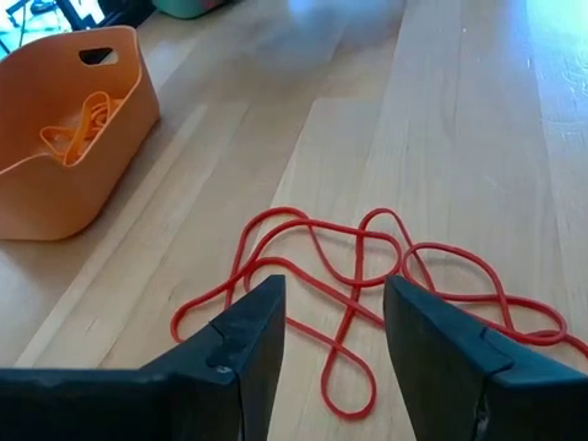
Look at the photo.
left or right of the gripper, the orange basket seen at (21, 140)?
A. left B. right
A

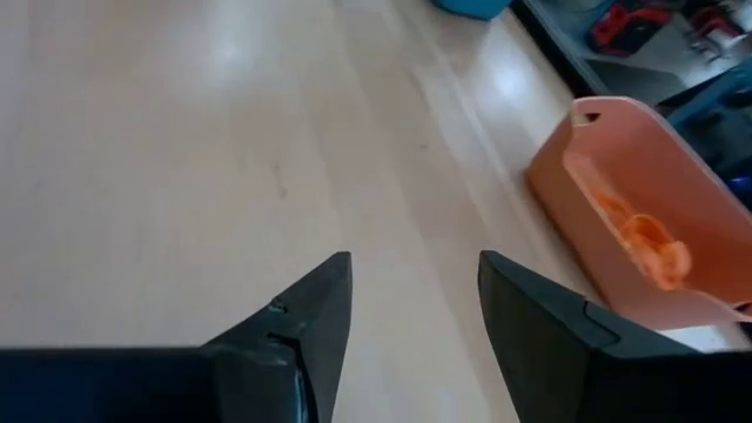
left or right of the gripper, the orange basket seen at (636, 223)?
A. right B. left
A

